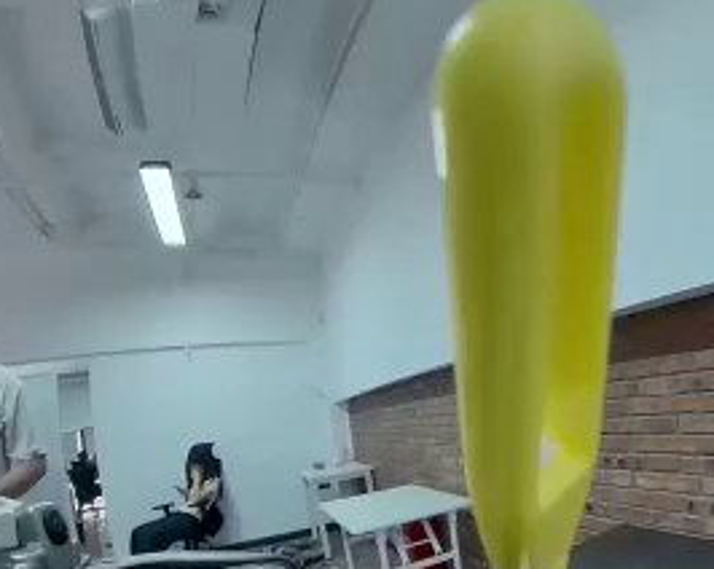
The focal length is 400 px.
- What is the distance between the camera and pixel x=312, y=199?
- 376.3 centimetres
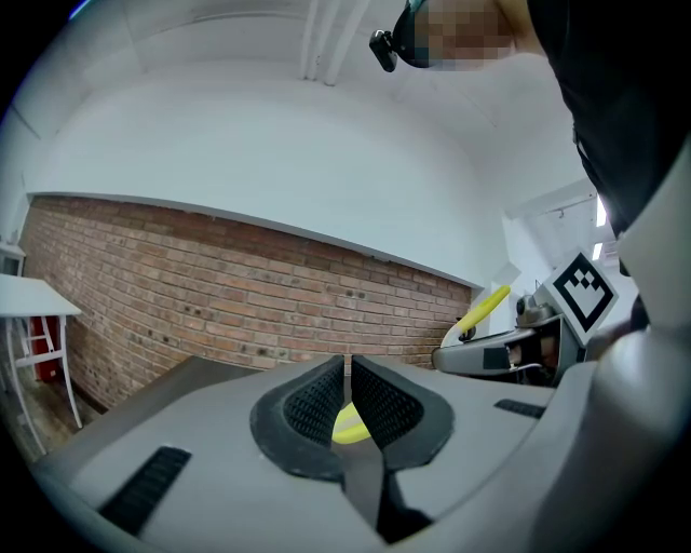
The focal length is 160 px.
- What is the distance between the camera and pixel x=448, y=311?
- 112.0 centimetres
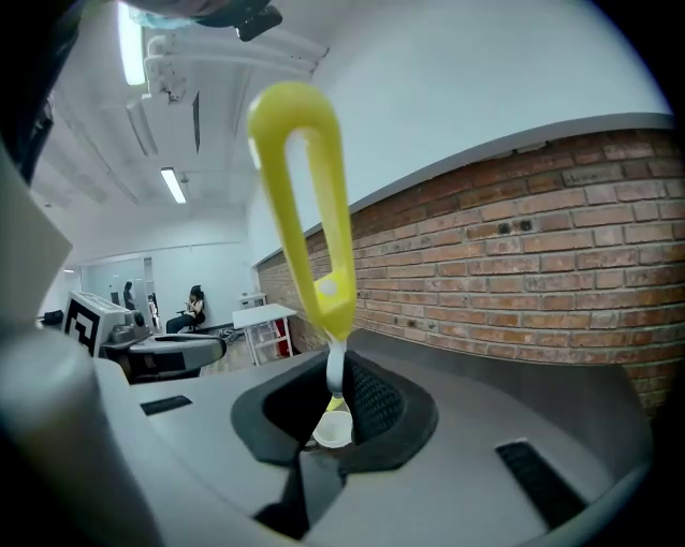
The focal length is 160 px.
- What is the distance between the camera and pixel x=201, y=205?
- 284.9 centimetres
